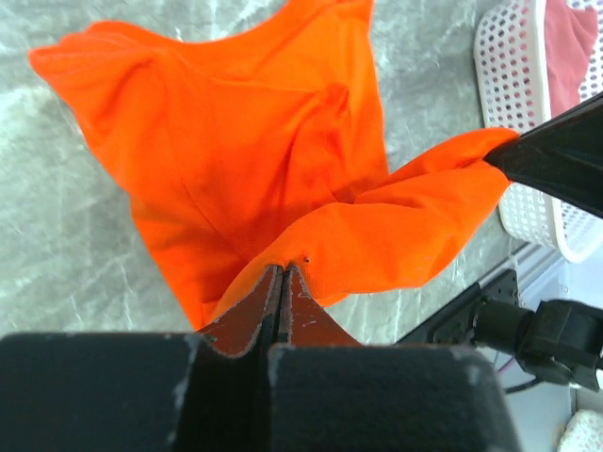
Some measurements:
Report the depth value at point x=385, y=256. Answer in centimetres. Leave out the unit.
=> 17.1
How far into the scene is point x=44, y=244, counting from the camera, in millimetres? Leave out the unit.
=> 220
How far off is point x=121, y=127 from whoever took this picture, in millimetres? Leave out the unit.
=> 211
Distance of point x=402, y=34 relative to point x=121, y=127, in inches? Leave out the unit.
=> 11.7
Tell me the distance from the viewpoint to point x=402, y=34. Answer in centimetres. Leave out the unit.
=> 37.2
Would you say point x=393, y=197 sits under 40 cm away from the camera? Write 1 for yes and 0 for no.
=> 1
